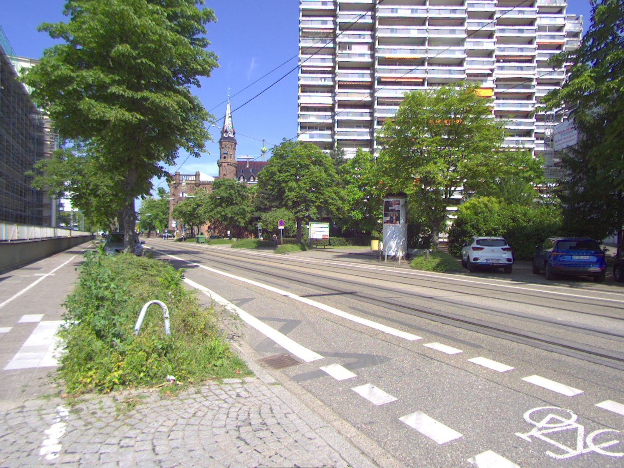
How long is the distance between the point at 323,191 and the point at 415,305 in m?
29.0

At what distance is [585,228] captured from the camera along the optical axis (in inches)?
788

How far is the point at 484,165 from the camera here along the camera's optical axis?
20.4 m

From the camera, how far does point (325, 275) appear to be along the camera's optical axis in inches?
546

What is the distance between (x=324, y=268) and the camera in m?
16.7

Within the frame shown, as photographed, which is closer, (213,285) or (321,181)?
(213,285)

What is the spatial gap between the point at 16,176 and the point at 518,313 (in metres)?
69.8

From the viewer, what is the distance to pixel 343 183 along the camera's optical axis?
5341 cm

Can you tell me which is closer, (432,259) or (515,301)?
(515,301)

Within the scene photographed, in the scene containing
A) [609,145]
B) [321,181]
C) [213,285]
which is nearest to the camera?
[213,285]

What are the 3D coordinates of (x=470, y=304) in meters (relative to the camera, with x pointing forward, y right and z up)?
(8.23, 3.33, -1.42)

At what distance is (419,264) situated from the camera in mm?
19503

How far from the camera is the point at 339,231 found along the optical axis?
52221 mm

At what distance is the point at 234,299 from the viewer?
8.74 metres

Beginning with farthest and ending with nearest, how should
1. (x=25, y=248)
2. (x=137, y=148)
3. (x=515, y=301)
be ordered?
1. (x=25, y=248)
2. (x=137, y=148)
3. (x=515, y=301)

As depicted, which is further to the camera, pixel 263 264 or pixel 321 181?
pixel 321 181

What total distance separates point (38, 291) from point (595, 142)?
854 inches

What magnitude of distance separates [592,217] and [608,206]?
986 millimetres

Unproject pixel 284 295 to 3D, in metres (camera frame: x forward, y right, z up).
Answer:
(9.31, -0.67, -1.42)

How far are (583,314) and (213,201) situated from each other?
203ft

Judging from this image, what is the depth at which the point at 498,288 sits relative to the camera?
35.6ft

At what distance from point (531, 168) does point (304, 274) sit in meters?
51.3

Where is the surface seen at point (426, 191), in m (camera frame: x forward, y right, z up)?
(22.44, 6.56, 2.37)
